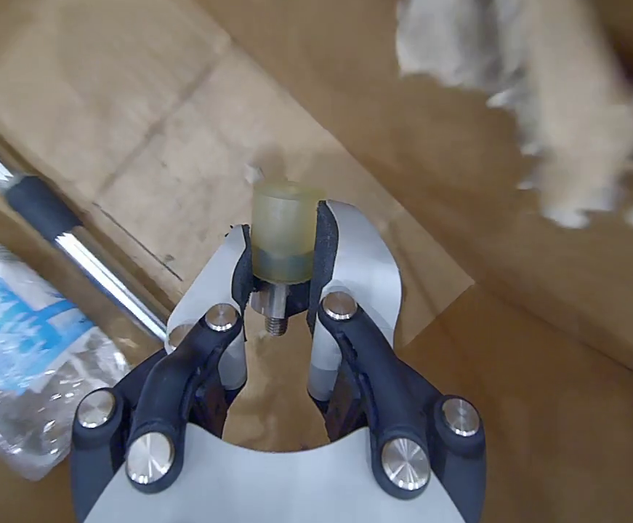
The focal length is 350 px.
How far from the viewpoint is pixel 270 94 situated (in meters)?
0.172

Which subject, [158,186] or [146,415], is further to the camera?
[158,186]

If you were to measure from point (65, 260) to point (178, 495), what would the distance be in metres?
0.155

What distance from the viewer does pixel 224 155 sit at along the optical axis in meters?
0.178

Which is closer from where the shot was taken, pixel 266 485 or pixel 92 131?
pixel 266 485

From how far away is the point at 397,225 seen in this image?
199 mm

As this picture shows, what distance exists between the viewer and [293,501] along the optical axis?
0.073 meters

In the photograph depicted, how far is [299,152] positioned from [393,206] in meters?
0.060

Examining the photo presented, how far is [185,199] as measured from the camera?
181 millimetres

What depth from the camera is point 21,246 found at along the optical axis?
17.4 cm

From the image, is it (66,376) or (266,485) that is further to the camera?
(66,376)

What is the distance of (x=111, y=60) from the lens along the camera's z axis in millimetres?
159

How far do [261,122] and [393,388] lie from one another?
0.146 meters

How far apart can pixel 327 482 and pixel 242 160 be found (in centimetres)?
14.9

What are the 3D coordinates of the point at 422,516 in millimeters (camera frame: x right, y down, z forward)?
(21, 52, 75)

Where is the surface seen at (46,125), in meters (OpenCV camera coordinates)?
(-0.140, -0.069, 0.162)

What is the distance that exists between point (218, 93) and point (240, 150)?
31 millimetres

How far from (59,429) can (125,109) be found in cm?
15.3

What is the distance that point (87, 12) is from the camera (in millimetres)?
151

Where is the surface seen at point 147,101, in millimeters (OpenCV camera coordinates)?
(-88, -81, 166)

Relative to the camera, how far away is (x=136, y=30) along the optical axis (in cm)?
15.7
